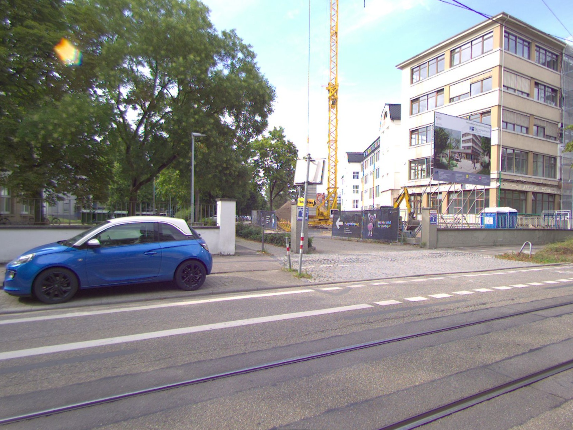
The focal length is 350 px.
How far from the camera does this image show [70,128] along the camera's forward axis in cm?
1524

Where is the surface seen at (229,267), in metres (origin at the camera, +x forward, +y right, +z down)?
(9.69, -1.54, 1.38)

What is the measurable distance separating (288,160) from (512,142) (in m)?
23.9

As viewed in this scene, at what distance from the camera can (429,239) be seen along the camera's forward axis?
1734 centimetres

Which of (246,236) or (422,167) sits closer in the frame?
(246,236)

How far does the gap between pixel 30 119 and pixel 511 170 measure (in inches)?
1591

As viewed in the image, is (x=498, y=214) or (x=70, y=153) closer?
(x=70, y=153)

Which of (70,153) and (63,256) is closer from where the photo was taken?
(63,256)

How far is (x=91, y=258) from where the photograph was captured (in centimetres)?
653

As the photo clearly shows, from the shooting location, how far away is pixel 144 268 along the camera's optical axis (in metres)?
6.99

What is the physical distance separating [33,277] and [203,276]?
10.9ft

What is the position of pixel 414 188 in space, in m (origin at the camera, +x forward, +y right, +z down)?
(43.86, 16.13, -3.24)

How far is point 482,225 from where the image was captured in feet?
63.7

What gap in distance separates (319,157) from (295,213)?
464 centimetres

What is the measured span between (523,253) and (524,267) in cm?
410

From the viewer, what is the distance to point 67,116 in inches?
592

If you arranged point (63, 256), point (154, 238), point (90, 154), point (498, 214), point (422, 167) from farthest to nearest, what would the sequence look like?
point (422, 167), point (498, 214), point (90, 154), point (154, 238), point (63, 256)

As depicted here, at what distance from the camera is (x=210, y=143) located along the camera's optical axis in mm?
19414

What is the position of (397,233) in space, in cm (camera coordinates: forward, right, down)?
(2157, 687, 109)

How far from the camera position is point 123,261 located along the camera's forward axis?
6.79m

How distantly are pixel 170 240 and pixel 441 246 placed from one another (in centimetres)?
1423

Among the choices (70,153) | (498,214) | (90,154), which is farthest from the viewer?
(498,214)

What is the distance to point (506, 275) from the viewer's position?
30.8 ft
